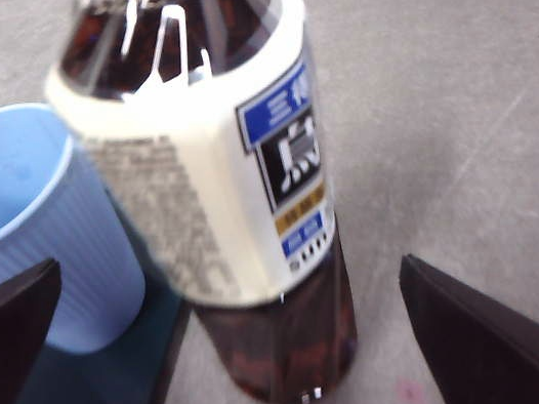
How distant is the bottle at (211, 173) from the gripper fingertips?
Looks like 4.0 cm.
